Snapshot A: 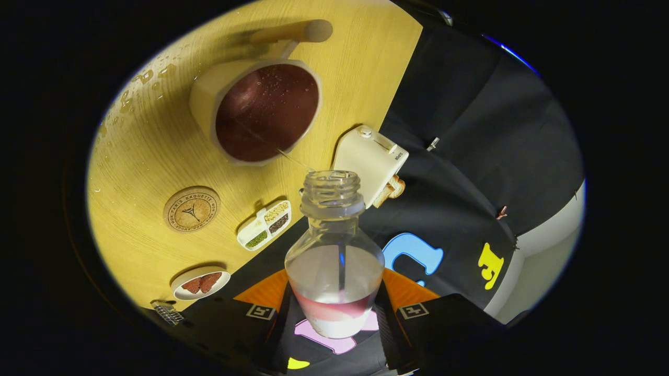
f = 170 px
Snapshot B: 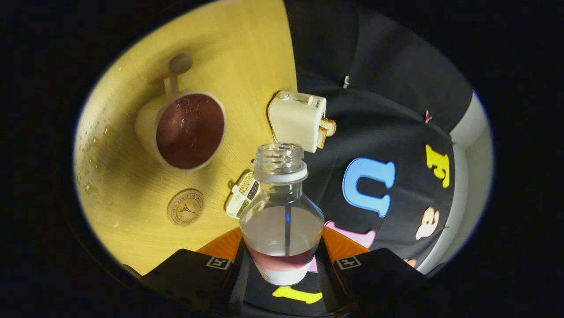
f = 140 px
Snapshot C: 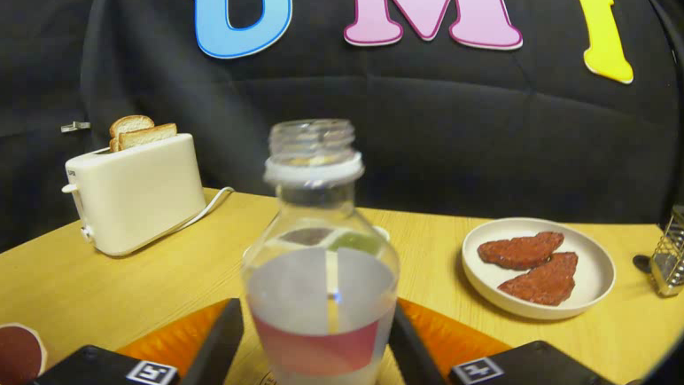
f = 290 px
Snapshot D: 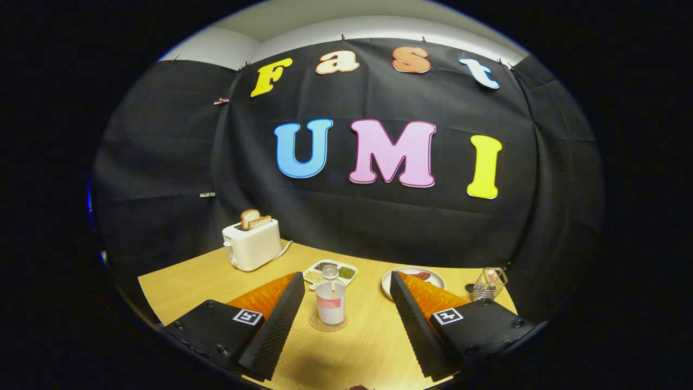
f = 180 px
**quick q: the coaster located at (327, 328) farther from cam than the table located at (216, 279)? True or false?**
false

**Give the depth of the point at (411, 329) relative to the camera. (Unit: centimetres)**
7.5 centimeters

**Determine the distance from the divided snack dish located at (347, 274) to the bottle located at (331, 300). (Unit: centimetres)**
27.3 centimeters

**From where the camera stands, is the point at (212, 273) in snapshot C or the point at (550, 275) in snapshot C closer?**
the point at (550, 275) in snapshot C

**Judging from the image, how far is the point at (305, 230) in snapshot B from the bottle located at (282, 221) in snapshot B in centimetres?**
1.8 centimeters

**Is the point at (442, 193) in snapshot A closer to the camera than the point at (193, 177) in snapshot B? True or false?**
false

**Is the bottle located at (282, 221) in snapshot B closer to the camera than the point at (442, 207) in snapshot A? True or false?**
true

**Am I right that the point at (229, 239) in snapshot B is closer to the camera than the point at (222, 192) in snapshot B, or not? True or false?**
true

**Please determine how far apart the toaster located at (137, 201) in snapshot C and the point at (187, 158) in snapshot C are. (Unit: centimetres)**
12.4 centimeters

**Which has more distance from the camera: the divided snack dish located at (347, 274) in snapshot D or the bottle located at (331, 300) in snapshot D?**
the divided snack dish

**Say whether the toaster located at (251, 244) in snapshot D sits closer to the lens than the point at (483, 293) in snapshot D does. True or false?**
false

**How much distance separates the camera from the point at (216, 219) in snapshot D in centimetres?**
105.5 centimeters

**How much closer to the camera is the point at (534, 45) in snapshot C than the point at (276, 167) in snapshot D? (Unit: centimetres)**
44.6 centimeters

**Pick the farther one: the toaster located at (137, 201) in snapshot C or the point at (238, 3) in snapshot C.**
the point at (238, 3) in snapshot C

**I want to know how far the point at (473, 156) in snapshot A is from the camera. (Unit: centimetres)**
83.6 centimeters

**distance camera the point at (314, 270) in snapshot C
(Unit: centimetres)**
9.0 centimeters

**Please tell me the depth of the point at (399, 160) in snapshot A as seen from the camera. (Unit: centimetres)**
38.1 centimeters

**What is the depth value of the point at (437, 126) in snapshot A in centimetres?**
87.0 centimeters

